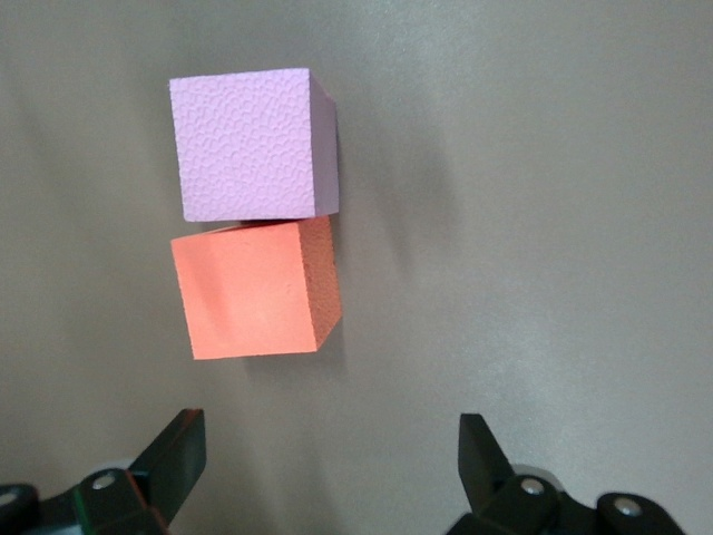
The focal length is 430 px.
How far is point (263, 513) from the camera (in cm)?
28.7
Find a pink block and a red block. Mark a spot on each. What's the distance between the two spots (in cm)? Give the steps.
Pink block: pixel (256, 133), depth ≈ 17.9 cm
Red block: pixel (259, 284), depth ≈ 19.6 cm
Difference in the image plane ≈ 6.4 cm
Depth difference = 19.6 − 17.9 = 1.7 cm
Distance = √(difference in the image plane² + depth difference²) = √(6.4² + 1.7²) = 6.6 cm
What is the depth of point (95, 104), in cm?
25.3
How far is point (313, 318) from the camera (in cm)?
19.9
